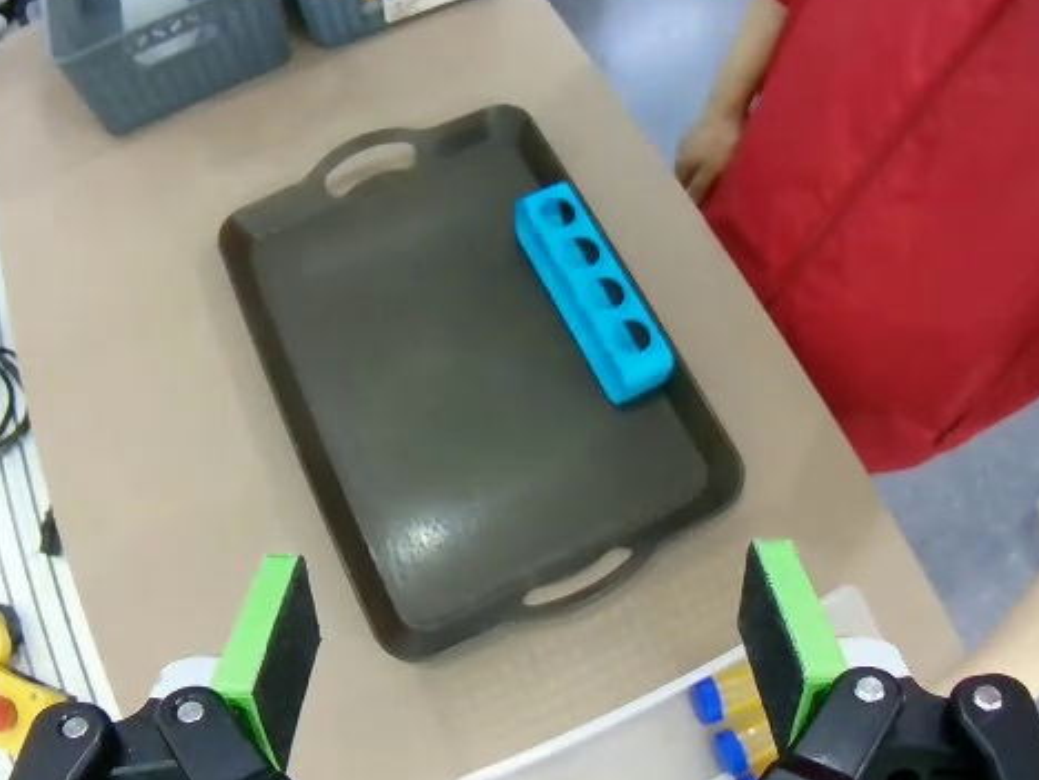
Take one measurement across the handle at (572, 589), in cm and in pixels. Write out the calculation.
True size ~ 8.8 cm
Endpoints: (528, 612), (643, 553)
Apparent size = sqrt((643 - 528)**2 + (612 - 553)**2) = 129 px
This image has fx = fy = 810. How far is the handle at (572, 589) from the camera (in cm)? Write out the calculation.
Distance = focal length * true size / apparent size = 810 * 8.8 / 129 = 55.3 cm
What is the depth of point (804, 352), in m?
0.661
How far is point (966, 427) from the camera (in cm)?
57.6
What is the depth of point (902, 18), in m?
0.445
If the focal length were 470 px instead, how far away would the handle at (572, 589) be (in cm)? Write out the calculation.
Distance = focal length * true size / apparent size = 470 * 8.8 / 129 = 32.1 cm
